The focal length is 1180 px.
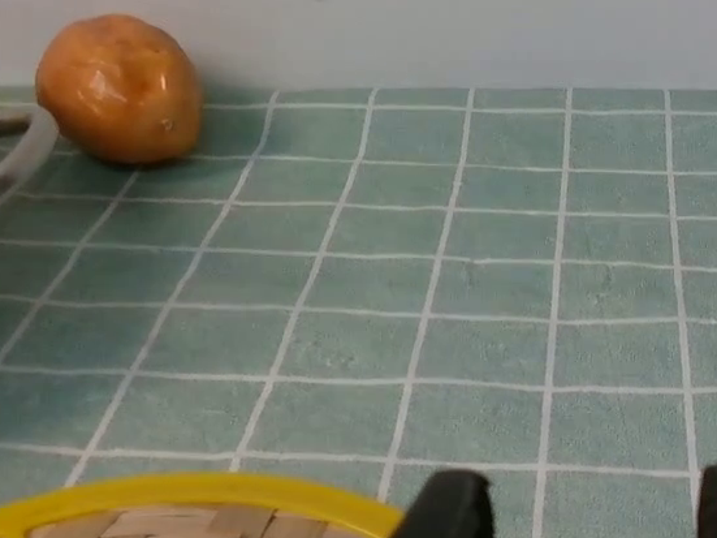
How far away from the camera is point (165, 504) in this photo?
0.328m

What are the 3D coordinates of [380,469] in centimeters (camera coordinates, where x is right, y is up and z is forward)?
(0.7, -5.9, 35.1)

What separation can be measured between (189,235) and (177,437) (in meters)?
0.125

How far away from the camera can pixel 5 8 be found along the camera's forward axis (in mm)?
589

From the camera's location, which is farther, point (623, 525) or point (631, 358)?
point (631, 358)

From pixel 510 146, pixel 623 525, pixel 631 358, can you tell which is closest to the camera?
pixel 623 525

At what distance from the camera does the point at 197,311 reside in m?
0.437

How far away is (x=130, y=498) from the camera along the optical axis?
0.332 meters

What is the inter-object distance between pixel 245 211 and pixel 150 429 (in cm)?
13.4

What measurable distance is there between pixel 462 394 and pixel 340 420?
0.039m

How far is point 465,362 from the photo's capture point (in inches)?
15.37

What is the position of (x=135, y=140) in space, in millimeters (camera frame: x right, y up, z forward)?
(-90, 53, 510)

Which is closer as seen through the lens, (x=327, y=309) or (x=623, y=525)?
(x=623, y=525)

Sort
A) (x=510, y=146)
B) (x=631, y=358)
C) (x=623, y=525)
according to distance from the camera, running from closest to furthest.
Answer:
(x=623, y=525), (x=631, y=358), (x=510, y=146)

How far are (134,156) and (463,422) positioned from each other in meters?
0.221

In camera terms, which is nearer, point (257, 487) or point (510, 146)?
point (257, 487)

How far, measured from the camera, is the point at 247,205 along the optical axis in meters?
0.501

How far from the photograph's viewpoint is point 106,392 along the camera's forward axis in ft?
1.319

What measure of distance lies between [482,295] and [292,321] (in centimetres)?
6.7

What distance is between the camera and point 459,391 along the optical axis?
0.378m

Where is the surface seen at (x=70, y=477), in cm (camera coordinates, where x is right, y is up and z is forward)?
(-8.3, -6.1, 36.9)

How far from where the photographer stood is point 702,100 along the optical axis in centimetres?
54.5

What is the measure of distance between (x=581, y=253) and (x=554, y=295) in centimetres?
3.1
